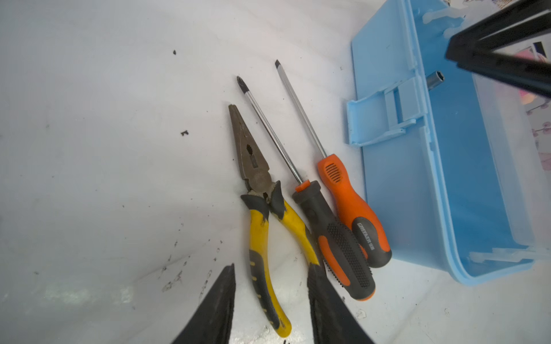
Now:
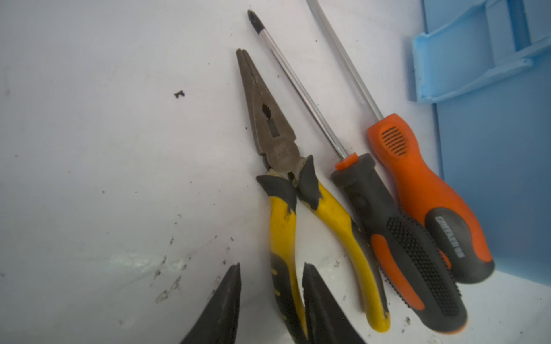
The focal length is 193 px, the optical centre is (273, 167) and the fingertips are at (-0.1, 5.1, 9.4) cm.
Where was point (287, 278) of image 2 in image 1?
[262, 267]
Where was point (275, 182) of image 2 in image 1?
[254, 199]
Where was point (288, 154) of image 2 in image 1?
[264, 180]
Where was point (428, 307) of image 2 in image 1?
[352, 283]
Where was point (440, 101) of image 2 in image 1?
[363, 146]
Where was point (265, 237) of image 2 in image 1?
[245, 239]
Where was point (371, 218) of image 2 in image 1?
[317, 224]
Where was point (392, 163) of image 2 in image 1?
[332, 187]
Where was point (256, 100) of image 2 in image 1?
[242, 141]
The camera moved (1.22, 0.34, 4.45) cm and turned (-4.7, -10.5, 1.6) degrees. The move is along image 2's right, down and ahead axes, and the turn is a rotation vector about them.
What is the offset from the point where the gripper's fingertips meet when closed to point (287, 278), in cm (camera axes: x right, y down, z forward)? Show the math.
Match in image 1: (262, 267)
Lens distortion: small, but non-square pixels can throw off triangulation
Depth by eye: about 9.5 cm
Right of the camera: about 0.7 cm
Down from the camera: about 5.1 cm
From the fingertips = (right, down, depth) - fingertips = (0.7, 5.1, 9.5) - (-0.1, 5.1, 9.4) = (0.8, 0.0, 0.1) cm
If I closed now, would that point be between the fingertips? yes
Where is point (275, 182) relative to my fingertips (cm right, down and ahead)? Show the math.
Match in image 1: (254, 199)
Lens distortion: small
With the camera's turn undone = (254, 199) rotated by (4.7, 10.5, -1.6) degrees = (290, 183)
Parallax in x = 290 - 275 = 15 px
Pixels from centre = 290 - 273 = 17 px
Depth = (focal length * move right - pixels from centre * move ahead) / parallax = (193 * 1.22 - 17 * 4.45) / 15 = (235.46 - 75.65) / 15 = 159.81 / 15 = 10.7 cm
Right of the camera = (x - centre x) * depth / focal length = (275 - 273) * 10.7 / 193 = 0.1 cm
Down from the camera = (y - centre y) * depth / focal length = (182 - 167) * 10.7 / 193 = 0.8 cm
From the fingertips = (right, down, depth) - fingertips = (0.1, 0.8, 10.7) - (-0.1, 5.1, 9.4) = (0.2, -4.3, 1.3) cm
If I closed now, would that point be between the fingertips? no
